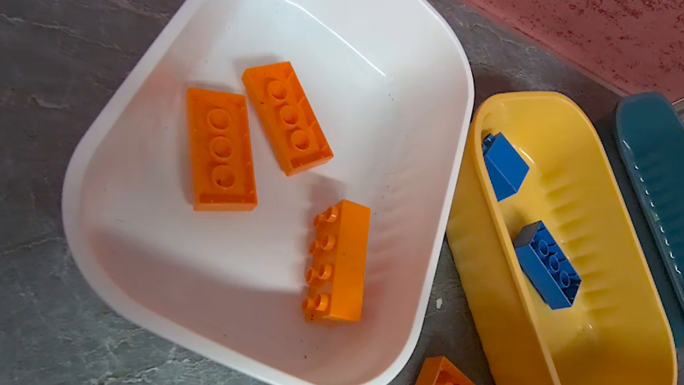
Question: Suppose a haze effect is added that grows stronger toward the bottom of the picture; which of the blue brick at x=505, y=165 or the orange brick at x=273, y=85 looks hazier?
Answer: the blue brick

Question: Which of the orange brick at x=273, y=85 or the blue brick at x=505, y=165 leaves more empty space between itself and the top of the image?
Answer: the blue brick

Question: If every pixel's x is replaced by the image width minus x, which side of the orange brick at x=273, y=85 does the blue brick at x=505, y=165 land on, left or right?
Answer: left

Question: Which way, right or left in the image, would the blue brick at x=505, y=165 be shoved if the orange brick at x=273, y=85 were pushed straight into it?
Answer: right

